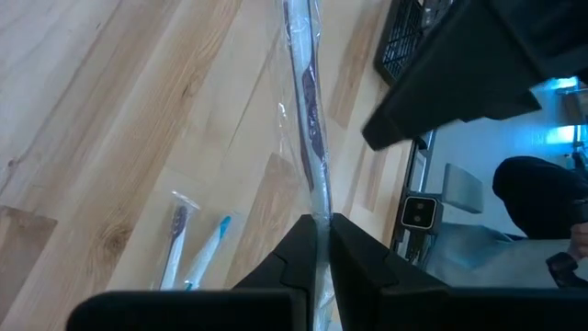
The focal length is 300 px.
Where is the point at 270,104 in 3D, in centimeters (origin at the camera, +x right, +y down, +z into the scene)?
(-2.5, -6.4, 29.7)

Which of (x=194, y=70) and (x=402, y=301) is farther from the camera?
(x=194, y=70)

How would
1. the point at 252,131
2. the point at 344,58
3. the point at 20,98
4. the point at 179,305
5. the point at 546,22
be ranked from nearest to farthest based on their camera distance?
the point at 179,305 → the point at 546,22 → the point at 20,98 → the point at 252,131 → the point at 344,58

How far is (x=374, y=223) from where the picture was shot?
15.62 inches

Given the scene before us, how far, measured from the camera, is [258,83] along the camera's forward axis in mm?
288

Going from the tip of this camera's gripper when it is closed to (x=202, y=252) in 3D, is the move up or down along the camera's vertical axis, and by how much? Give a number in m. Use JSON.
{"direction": "down", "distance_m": 0.048}

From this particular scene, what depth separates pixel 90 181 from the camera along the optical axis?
20.0 cm

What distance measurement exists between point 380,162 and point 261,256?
21.7 centimetres

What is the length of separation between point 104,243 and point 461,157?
9.401 feet

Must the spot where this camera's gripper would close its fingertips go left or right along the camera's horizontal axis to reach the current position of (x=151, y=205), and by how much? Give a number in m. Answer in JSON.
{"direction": "left", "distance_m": 0.119}

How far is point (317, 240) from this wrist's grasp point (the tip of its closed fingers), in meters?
0.024

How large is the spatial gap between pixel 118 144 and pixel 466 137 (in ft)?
9.793

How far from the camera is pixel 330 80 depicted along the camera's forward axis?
0.352 meters

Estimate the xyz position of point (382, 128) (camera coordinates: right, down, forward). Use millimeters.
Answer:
(33, -15, 112)

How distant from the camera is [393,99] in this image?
0.100 m

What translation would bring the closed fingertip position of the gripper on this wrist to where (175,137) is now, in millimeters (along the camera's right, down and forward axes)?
(-107, -44, 127)

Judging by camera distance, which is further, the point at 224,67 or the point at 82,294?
the point at 224,67

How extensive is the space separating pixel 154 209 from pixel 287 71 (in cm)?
18.6

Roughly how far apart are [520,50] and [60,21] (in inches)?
9.85

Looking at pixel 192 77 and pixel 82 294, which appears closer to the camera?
pixel 82 294

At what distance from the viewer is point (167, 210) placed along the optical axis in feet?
0.757

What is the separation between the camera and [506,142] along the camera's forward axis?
3350mm

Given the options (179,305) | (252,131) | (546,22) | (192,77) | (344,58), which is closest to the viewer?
(179,305)

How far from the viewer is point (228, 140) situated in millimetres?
266

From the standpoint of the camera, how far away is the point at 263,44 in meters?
0.294

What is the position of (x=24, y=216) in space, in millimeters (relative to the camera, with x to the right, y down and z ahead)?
(-164, 29, 178)

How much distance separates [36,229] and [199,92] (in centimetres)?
14.6
